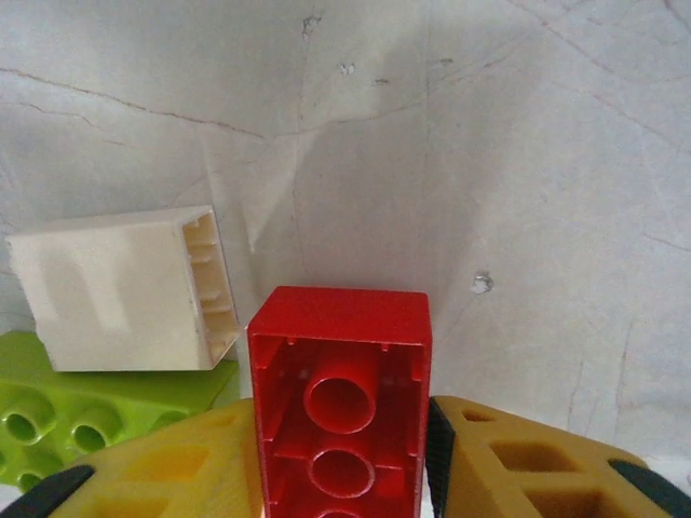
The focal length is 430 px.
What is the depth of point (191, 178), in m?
0.090
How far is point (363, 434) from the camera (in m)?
0.080
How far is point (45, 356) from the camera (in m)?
0.098
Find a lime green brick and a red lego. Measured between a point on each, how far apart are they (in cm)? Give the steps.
Lime green brick: at (58, 416), depth ≈ 9.2 cm
Red lego: at (341, 356), depth ≈ 7.7 cm
Difference across the image ≈ 6.4 cm
Depth difference = 9.2 − 7.7 = 1.5 cm
Straight-line distance = √(difference across the image² + depth difference²) = √(6.4² + 1.5²) = 6.6 cm
